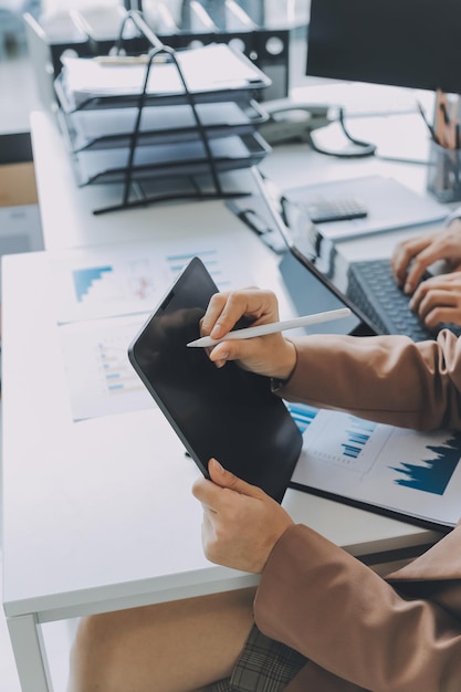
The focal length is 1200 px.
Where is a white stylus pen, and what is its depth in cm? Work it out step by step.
Pixel: (273, 327)
Opposite edges: (187, 345), (349, 311)
Size in the image = √((349 - 187)² + (345 - 311)²) = 166 px
Actual size ≈ 17.5 cm
Depth = focal length · actual size / size in the image = 1200 · 17.5 / 166 = 126.5 cm
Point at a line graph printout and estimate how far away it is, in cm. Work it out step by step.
Pixel: (134, 275)
Opposite edges: (54, 289), (240, 258)
Size in the image = √((240 - 54)² + (289 - 258)²) = 189 px
Actual size ≈ 25.5 cm
Depth = focal length · actual size / size in the image = 1200 · 25.5 / 189 = 161.9 cm
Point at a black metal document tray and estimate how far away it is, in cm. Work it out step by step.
Pixel: (169, 159)
Opposite edges: (76, 170), (269, 148)
Size in the image = √((269 - 76)² + (170 - 148)²) = 194 px
Actual size ≈ 29.8 cm
Depth = focal length · actual size / size in the image = 1200 · 29.8 / 194 = 184.3 cm
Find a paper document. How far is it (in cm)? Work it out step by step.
Pixel: (161, 74)
Opposite edges: (62, 81), (259, 70)
Size in the image = √((259 - 62)² + (81 - 70)²) = 197 px
Actual size ≈ 29.9 cm
Depth = focal length · actual size / size in the image = 1200 · 29.9 / 197 = 182.1 cm
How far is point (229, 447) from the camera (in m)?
1.259
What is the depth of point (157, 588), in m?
1.208
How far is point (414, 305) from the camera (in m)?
1.504
